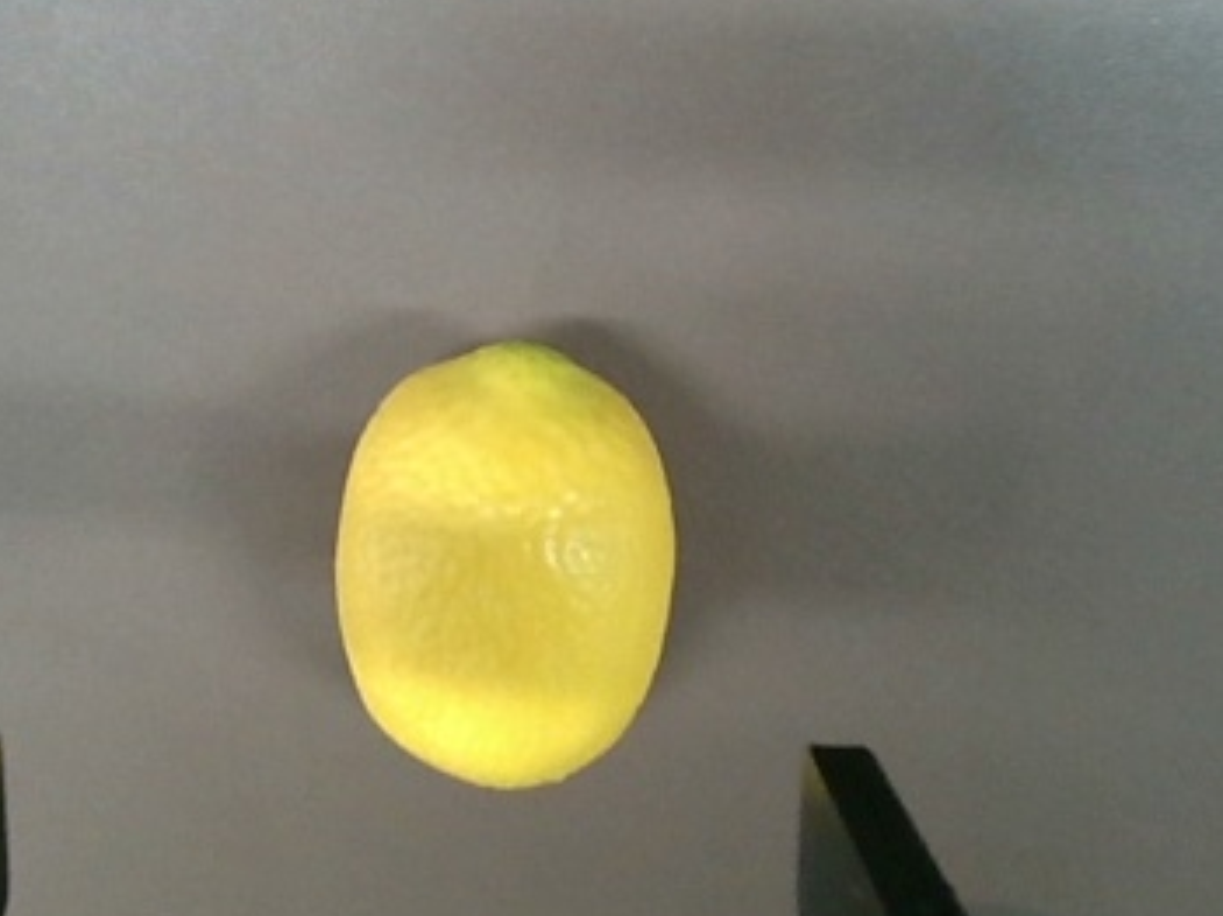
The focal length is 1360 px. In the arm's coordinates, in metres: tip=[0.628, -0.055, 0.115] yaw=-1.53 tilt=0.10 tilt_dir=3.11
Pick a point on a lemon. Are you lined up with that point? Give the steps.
Lemon: pixel (504, 519)
Where the gripper would land: (431, 595)
Offset right in the picture ≈ 0.013 m
Offset up in the picture ≈ 0.013 m
Picture right, in the arm's axes = (cos(yaw), sin(yaw)) = (cos(-1.53), sin(-1.53)) = (0.041, -0.999)
Picture up, in the arm's axes = (-sin(yaw), cos(yaw)) = (0.999, 0.041)
Move = offset right × picture right + offset up × picture up = 0.013 × (0.041, -0.999) + 0.013 × (0.999, 0.041) = (0.014, -0.012) m
New position = tip + move = (0.628, -0.055) + (0.014, -0.012) = (0.642, -0.067) m
Distance to move = √(0.014² + (-0.012)²) = 0.018 m
Lined up (within 0.02 m)? 0.018 < 0.02, so yes
